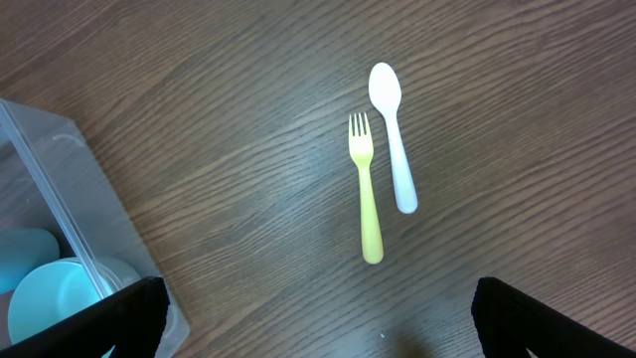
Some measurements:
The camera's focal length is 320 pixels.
Gripper pointing at the yellow fork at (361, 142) with under 1.7 in of offset from its axis? Yes or no?
=> no
Gripper pointing at the white handle with under 2 in of offset from its axis? Yes or no?
=> no
if the hand moves 4 in straight ahead, does it still fall short of the white handle
Yes or no?
=> yes
Would moving the gripper 15 in in its pointing direction leave it still before the yellow fork? Yes or no?
=> no
